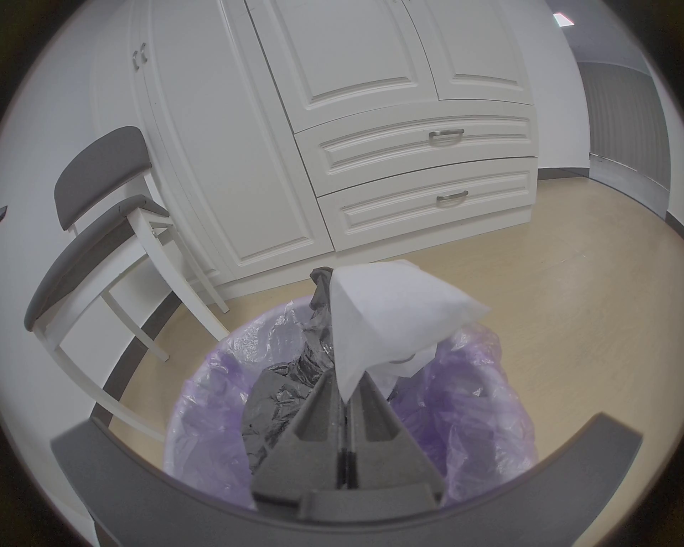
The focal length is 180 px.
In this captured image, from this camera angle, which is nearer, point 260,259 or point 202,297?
point 260,259

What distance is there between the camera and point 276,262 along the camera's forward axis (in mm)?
617

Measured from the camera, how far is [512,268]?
401mm

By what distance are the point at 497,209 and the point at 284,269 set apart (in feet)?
2.575

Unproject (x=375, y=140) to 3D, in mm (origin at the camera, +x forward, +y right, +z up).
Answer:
(405, 85, 342)

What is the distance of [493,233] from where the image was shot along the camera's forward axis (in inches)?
21.70

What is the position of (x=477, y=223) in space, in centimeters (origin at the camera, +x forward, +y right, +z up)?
(54.4, 47.4, 17.6)

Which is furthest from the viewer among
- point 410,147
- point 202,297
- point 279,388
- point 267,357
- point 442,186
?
point 202,297

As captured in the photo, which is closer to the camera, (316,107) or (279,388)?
(279,388)

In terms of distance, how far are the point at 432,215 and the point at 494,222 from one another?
0.887ft

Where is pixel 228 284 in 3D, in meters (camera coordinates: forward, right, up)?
(0.671, -0.457, -0.042)

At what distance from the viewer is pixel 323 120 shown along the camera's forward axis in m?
0.380

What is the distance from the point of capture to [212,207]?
1.605 feet

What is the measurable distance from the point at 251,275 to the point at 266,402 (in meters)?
0.643

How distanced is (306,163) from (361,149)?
0.147 meters

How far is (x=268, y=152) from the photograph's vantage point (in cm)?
41.9

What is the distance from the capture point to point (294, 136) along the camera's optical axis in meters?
0.401

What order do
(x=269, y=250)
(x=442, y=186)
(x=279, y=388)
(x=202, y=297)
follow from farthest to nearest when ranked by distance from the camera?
(x=202, y=297) → (x=269, y=250) → (x=442, y=186) → (x=279, y=388)

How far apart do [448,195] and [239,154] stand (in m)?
0.612

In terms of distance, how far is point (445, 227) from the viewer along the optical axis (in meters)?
0.557

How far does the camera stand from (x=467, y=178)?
0.454 m

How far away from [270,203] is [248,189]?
3.04 inches

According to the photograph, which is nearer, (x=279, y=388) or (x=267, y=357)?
(x=279, y=388)
